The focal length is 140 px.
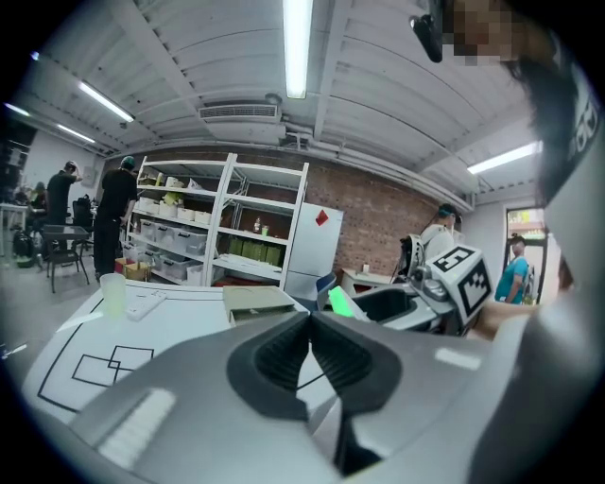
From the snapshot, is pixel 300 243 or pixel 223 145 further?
pixel 223 145

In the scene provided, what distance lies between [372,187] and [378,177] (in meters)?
0.262

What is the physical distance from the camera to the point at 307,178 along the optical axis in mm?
2329

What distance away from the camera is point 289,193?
228.6cm

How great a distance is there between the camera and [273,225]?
88.99 inches

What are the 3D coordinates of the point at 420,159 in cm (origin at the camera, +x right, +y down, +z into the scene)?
(209.3, -150.1, 196.2)

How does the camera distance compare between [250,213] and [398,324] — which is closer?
[398,324]

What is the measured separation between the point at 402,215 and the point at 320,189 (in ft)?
5.387

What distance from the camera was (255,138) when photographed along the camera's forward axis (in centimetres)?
203.2

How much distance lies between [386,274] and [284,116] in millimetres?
3216

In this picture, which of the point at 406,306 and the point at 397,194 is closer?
the point at 406,306

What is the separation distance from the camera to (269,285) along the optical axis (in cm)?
203.0

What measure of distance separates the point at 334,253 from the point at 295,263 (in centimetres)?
48.9

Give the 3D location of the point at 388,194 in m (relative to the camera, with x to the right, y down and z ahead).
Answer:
(1.561, -0.894, 2.396)

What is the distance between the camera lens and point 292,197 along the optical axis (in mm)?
2290

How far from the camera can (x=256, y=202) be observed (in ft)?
5.431

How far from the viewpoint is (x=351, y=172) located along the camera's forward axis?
2355 millimetres

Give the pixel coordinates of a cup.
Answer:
(113, 293)
